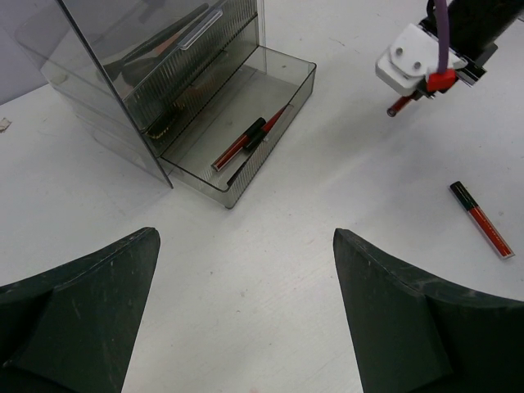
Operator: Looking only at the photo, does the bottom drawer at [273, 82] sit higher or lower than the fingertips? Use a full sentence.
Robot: The bottom drawer at [273, 82] is higher in the photo.
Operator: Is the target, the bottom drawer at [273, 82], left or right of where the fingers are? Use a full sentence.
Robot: With respect to the fingers, the bottom drawer at [273, 82] is located on the right.
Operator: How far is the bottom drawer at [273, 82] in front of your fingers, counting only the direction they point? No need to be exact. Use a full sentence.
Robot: Counting only the direction the gripper points, the bottom drawer at [273, 82] is ahead of the jaw tips by 0.40 m.
